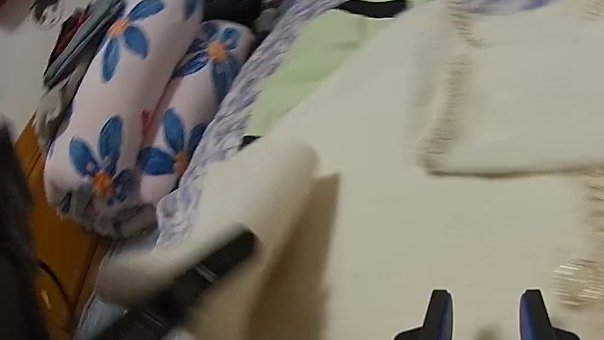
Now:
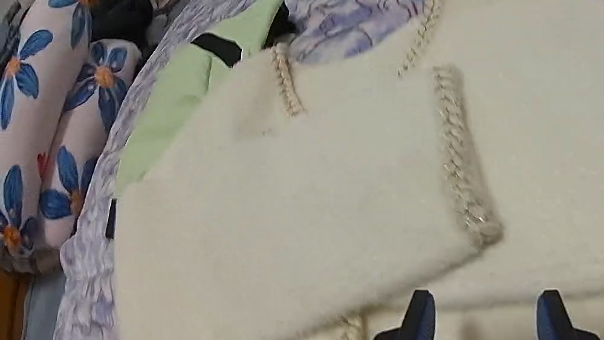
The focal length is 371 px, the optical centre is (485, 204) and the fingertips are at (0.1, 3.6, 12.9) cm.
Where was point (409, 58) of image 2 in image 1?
[593, 7]
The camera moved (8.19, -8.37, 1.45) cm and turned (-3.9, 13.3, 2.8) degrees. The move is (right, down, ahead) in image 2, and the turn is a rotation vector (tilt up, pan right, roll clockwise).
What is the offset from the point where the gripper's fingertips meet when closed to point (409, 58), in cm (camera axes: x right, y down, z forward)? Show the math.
Match in image 1: (593, 7)
Lens distortion: too large to triangulate
Depth ~ 27.7 cm
Right of the camera ~ -6.1 cm
Down from the camera ~ -11.7 cm
From the fingertips = (right, down, depth) - fingertips = (-6.1, -11.7, 27.7) - (0.1, 3.6, 12.9) = (-6.2, -15.3, 14.8) cm
Would the fingertips close on that exact spot? no
